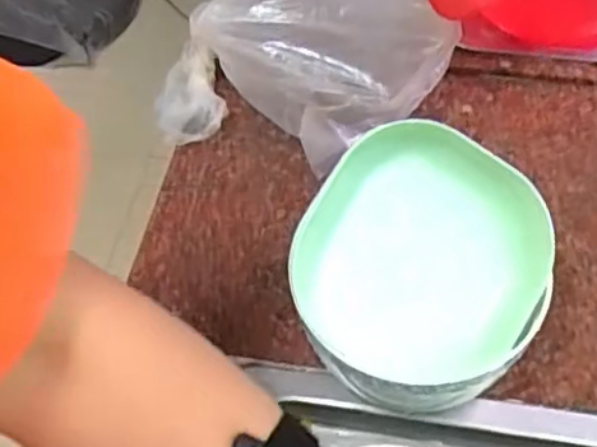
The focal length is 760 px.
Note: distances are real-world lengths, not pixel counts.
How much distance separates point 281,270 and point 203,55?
0.187 m

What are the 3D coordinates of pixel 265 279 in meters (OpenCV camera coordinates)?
(-0.021, 0.036, 0.502)

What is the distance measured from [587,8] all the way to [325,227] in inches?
12.74

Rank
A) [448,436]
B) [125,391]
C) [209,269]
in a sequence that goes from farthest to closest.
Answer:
[209,269] > [448,436] > [125,391]

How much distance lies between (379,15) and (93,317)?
0.335 meters

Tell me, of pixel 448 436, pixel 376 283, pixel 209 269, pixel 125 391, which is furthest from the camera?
pixel 209 269

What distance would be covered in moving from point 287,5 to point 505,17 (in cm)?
18.9

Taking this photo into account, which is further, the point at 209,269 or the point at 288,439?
the point at 209,269

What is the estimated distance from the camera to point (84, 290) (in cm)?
30.0

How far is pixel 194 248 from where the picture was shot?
1.682 ft

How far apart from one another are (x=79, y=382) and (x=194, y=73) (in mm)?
325

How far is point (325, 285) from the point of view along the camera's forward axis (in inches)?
16.02

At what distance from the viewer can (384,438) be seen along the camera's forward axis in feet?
1.505

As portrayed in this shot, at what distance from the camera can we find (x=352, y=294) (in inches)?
16.10

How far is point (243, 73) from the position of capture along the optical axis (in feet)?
1.776

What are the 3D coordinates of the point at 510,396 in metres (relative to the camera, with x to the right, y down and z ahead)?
(0.124, 0.101, 0.455)

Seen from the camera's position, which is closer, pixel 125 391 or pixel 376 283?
pixel 125 391

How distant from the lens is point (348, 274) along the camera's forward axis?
0.408 meters

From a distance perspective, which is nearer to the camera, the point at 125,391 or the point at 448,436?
the point at 125,391

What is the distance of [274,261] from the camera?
50.5 cm

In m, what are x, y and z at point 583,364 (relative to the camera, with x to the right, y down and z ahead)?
(0.170, 0.084, 0.461)

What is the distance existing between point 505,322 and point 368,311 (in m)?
0.073

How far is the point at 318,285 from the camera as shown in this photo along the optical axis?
0.407m
